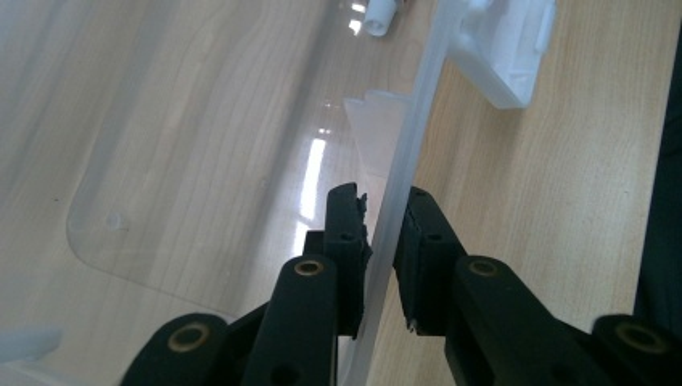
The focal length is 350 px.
I'm wondering how far the spot at [546, 185] is from the spot at [661, 127]. Give it in centimeters. No need to be exact. Leave out the unit.
6
I need the actual distance from the spot at [82, 126] to the latch near [502, 55], not the on-screen one. Give it in centimeters. No need to be exact. Leave out the unit.
23
What is the distance between the camera and the spot at [235, 271] in centimeters? No need to be exact. Leave out the unit.
19
How far is the spot at [291, 97] from where the picture was taken in centimeters? No need to be exact. Leave out the unit.
20
From the camera, how far is the latch near [502, 55] in centimeters? No need to be exact. Leave out the unit.
12
Could you estimate how far the spot at [661, 127] is from the camera in centimeters? No need to be exact. Leave out the unit.
18
